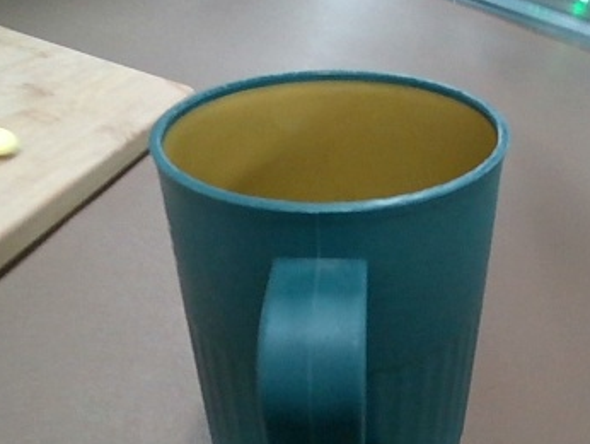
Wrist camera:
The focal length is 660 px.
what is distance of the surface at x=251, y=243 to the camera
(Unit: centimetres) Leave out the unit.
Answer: 11.7
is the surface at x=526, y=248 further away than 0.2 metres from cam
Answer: Yes
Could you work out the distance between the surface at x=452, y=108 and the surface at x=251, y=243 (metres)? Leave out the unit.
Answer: 0.072
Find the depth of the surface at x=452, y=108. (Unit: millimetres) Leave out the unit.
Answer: 161
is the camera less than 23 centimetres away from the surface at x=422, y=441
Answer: Yes
